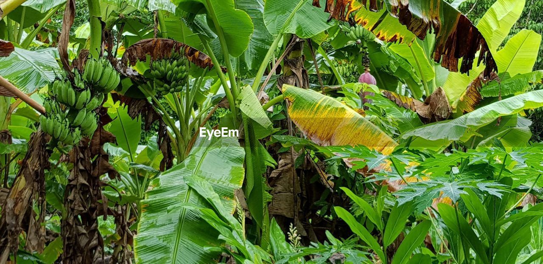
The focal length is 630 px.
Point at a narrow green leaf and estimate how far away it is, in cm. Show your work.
Position in the image: (396, 222)
Edges: (384, 245), (407, 203)
Span in pixels = √((407 - 384)² + (245 - 203)²) = 48 px
Real span ≈ 29.5 cm
Depth = focal length · real span / span in pixels = 630 · 29.5 / 48 = 387.2 cm
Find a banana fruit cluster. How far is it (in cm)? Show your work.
Position in the image: (77, 101)
Edges: (52, 136), (108, 61)
Span in pixels = √((108 - 52)² + (136 - 61)²) = 94 px
Real span ≈ 72.5 cm
Depth = focal length · real span / span in pixels = 630 · 72.5 / 94 = 485.9 cm
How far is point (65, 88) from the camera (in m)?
4.792
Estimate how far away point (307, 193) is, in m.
6.459
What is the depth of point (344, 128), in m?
5.133
